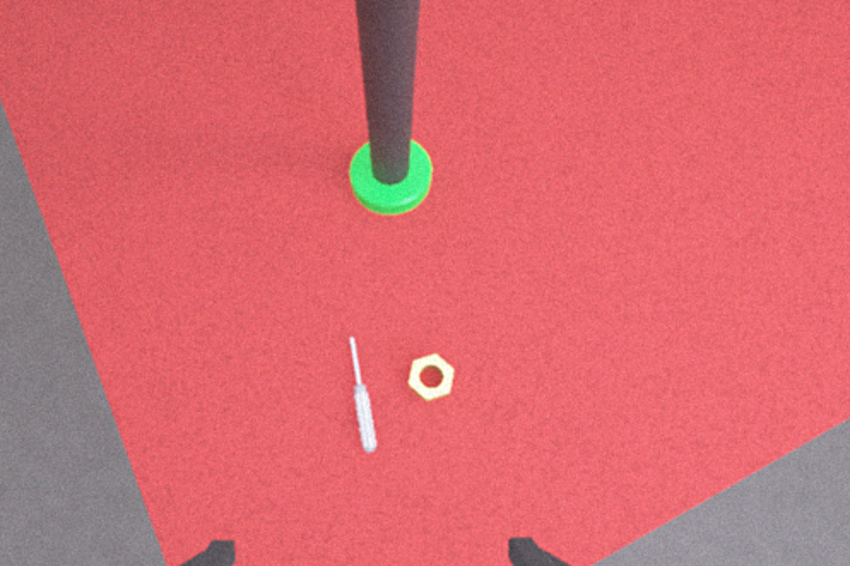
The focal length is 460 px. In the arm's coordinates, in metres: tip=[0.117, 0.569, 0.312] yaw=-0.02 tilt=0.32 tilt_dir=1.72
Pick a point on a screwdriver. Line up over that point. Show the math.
Screwdriver: at (363, 409)
Where the gripper would land: (387, 501)
Error right in the picture ≈ -0.021 m
Error up in the picture ≈ 0.086 m
Picture right, in the arm's axes = (cos(yaw), sin(yaw)) = (cos(-0.02), sin(-0.02)) = (1.000, -0.020)
Picture up, in the arm's axes = (-sin(yaw), cos(yaw)) = (0.020, 1.000)
Move = error right × picture right + error up × picture up = -0.021 × (1.000, -0.020) + 0.086 × (0.020, 1.000) = (-0.019, 0.086) m
New position = tip + move = (0.117, 0.569) + (-0.019, 0.086) = (0.098, 0.655) m
Length of the move = √((-0.019)² + 0.086²) = 0.088 m
Lined up before moving (within 0.02 m)? 0.088 ≥ 0.02, so no
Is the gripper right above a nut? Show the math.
Nut: at (440, 370)
Where the gripper would land: (387, 501)
Error right in the picture ≈ 0.055 m
Error up in the picture ≈ 0.123 m
Picture right, in the arm's axes = (cos(yaw), sin(yaw)) = (cos(-0.02), sin(-0.02)) = (1.000, -0.020)
Picture up, in the arm's axes = (-sin(yaw), cos(yaw)) = (0.020, 1.000)
Move = error right × picture right + error up × picture up = 0.055 × (1.000, -0.020) + 0.123 × (0.020, 1.000) = (0.057, 0.122) m
New position = tip + move = (0.117, 0.569) + (0.057, 0.122) = (0.174, 0.691) m
Length of the move = √(0.057² + 0.122²) = 0.135 m
Lined up (within 0.02 m)? 0.135 ≥ 0.02, so no
